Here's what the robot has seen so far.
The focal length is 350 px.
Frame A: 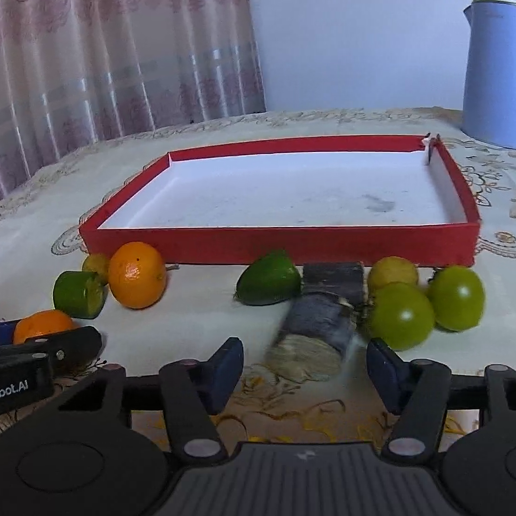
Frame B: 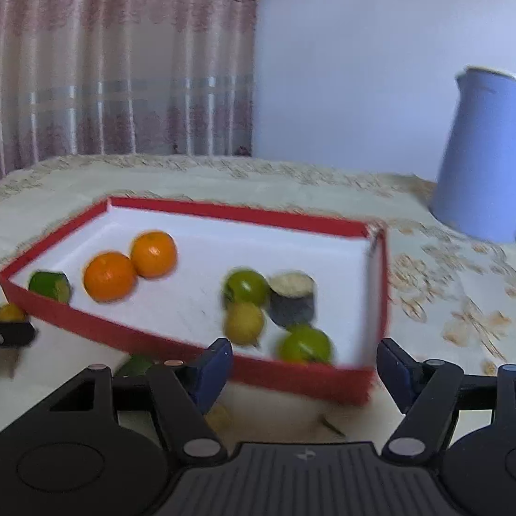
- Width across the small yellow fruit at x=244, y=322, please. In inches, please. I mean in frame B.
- ~1.1in.
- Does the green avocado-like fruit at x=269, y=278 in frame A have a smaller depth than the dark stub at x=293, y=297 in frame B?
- Yes.
